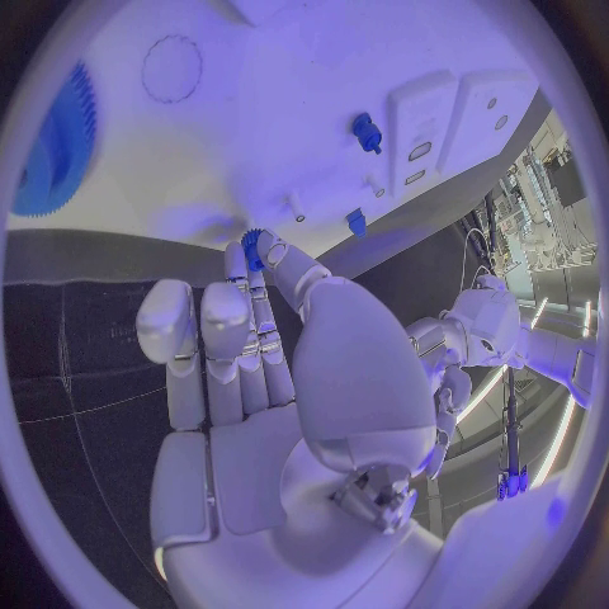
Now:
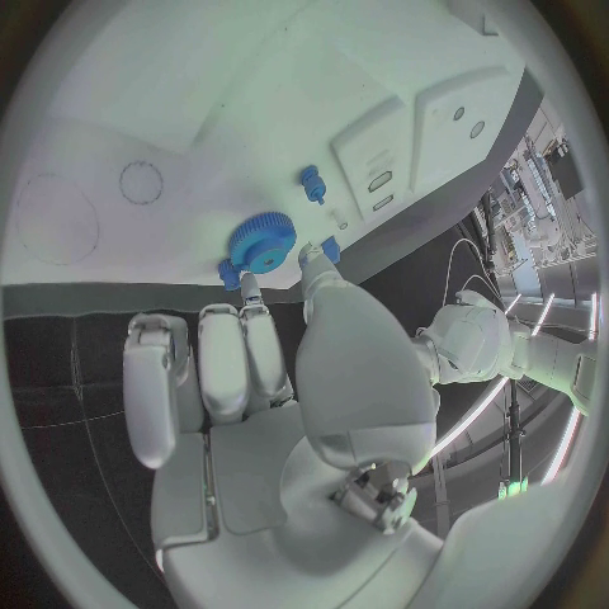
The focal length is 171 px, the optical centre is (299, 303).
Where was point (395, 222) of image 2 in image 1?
[414, 204]
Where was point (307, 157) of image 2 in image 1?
[364, 104]
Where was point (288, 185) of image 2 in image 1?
[339, 130]
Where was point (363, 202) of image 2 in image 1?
[400, 171]
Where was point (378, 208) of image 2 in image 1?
[409, 182]
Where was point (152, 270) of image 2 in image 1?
[156, 219]
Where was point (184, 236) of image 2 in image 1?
[206, 170]
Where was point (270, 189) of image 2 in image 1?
[320, 129]
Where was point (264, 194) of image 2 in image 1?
[312, 133]
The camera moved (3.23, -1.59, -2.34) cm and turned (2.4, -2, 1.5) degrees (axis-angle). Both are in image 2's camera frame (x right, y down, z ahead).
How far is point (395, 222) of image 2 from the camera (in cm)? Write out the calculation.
In image 1: (414, 204)
Lens distortion: too large to triangulate
Depth ≈ 24.1 cm
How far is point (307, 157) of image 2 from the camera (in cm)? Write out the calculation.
In image 1: (364, 104)
Lens distortion: too large to triangulate
Depth ≈ 9.3 cm
